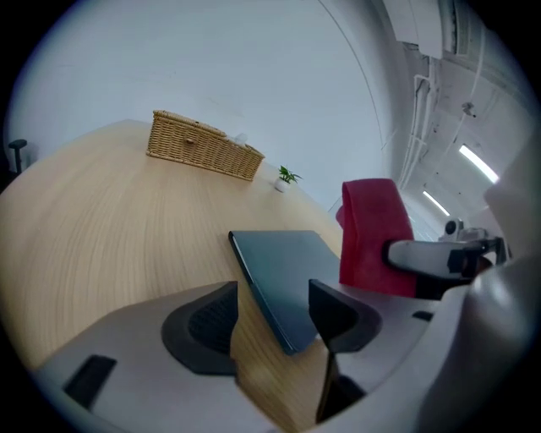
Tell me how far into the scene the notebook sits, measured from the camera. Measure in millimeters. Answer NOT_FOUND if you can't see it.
Roughly 150 millimeters.

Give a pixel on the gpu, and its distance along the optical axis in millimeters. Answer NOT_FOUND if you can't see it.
NOT_FOUND

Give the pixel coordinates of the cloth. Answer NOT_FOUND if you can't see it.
(374, 232)

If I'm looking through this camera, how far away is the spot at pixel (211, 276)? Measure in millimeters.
The depth is 113 millimeters.

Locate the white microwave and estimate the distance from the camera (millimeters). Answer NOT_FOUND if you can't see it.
NOT_FOUND

